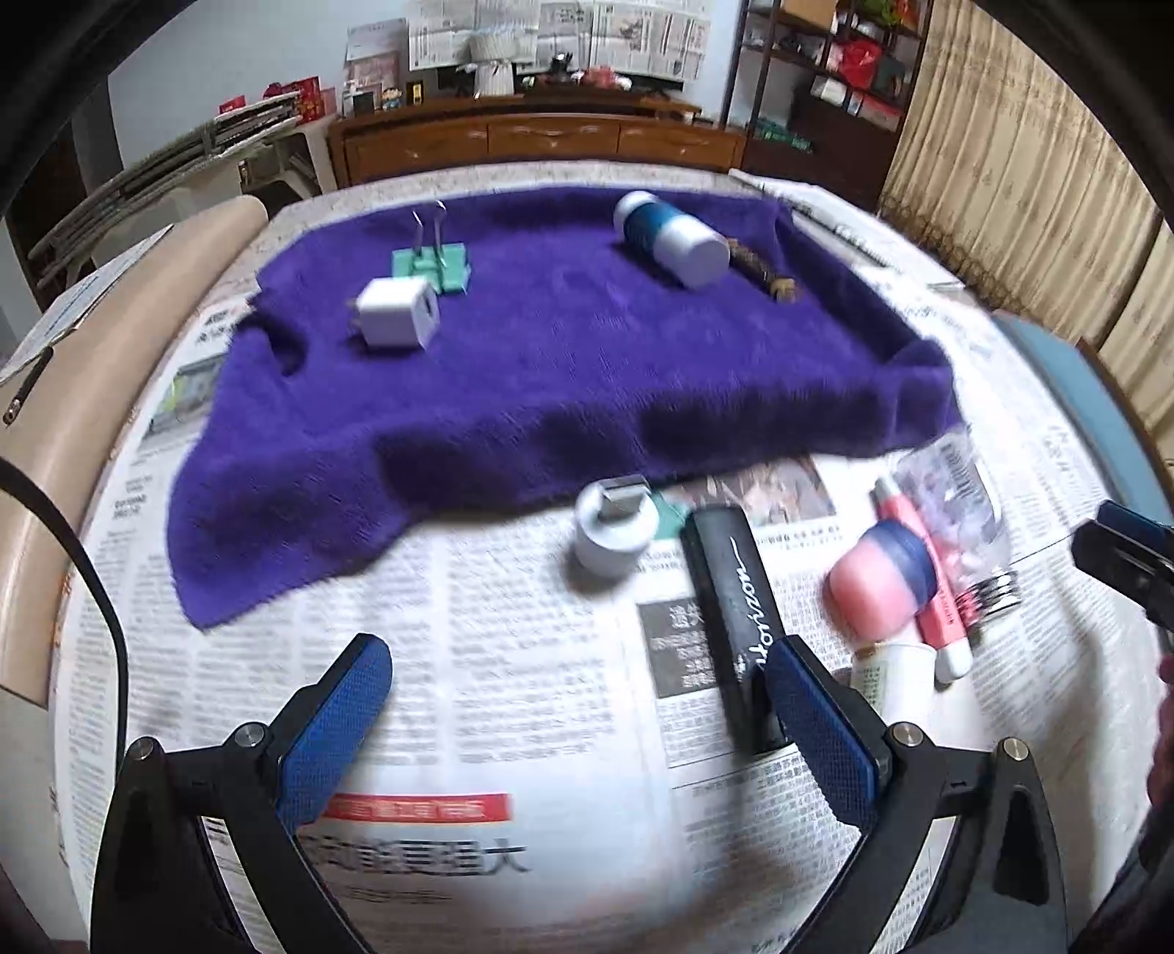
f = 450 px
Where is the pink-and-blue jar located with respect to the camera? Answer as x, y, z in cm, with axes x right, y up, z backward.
(9.9, -2.3, -12.2)
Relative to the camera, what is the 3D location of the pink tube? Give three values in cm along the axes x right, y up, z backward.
(13.3, -4.0, -12.2)
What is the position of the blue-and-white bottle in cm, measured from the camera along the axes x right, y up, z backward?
(5.0, 14.9, -21.0)
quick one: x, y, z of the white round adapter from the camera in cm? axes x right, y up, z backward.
(0.9, -0.4, -12.3)
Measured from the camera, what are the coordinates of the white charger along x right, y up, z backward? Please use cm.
(-8.0, 8.6, -17.2)
